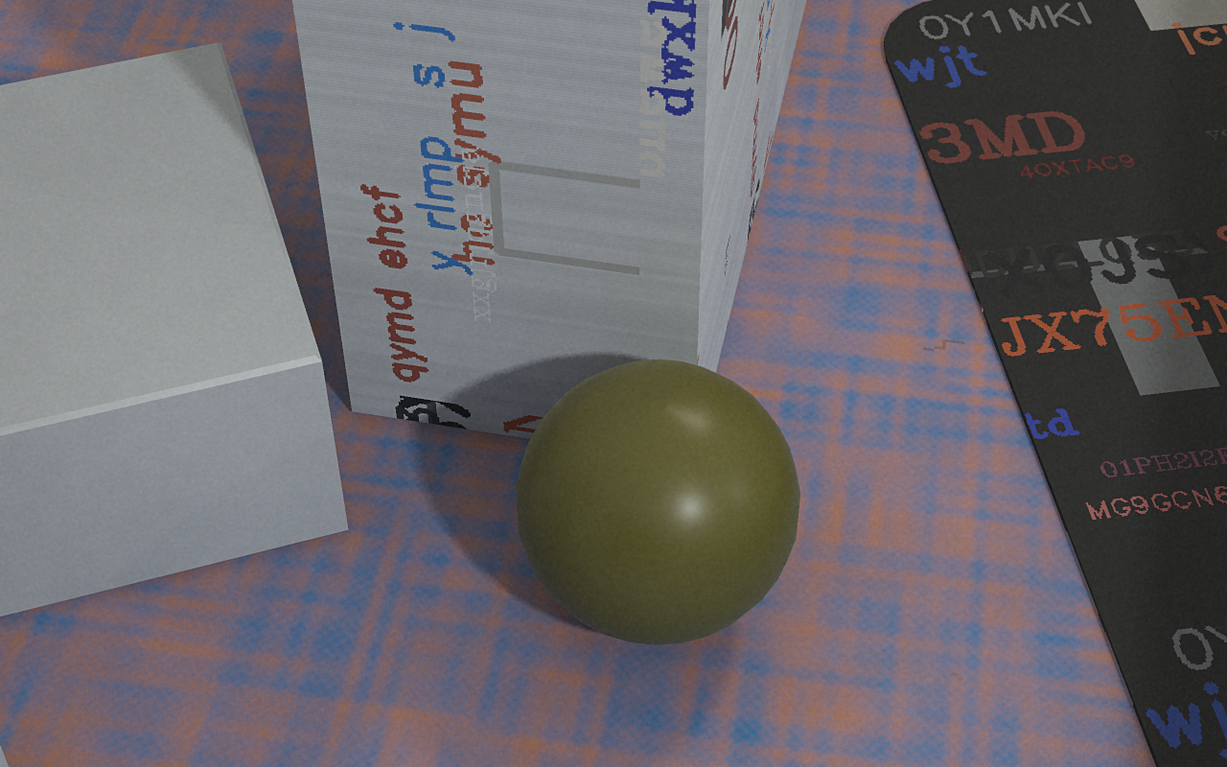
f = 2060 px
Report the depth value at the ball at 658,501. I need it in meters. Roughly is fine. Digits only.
0.29
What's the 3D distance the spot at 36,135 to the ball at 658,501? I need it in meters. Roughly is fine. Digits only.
0.13
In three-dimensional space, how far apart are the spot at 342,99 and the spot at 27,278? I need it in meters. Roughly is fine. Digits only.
0.06
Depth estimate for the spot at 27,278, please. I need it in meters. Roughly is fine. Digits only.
0.32
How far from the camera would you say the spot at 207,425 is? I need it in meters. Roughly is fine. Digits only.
0.31
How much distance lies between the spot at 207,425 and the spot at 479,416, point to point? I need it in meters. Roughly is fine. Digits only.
0.05
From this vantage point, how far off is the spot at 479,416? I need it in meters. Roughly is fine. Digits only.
0.35
